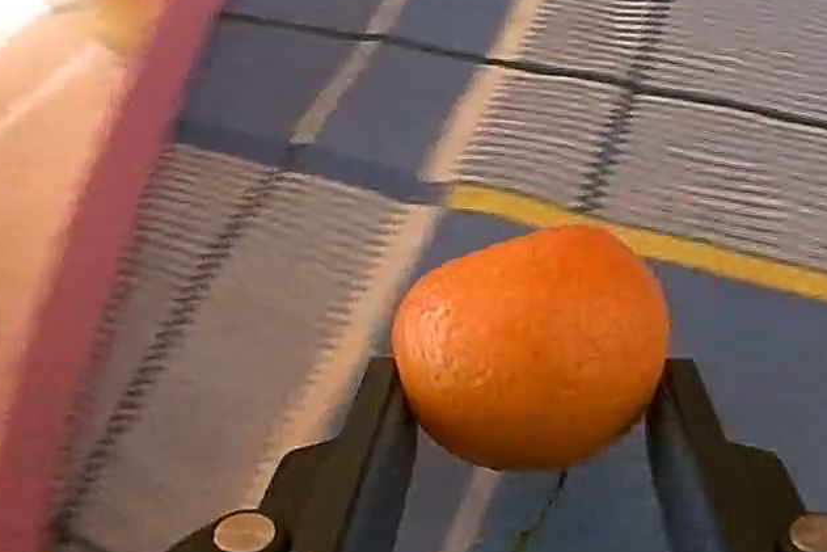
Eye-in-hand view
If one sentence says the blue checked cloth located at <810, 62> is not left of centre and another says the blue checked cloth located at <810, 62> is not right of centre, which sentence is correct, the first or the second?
the first

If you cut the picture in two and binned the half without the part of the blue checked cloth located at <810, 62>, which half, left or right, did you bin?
left

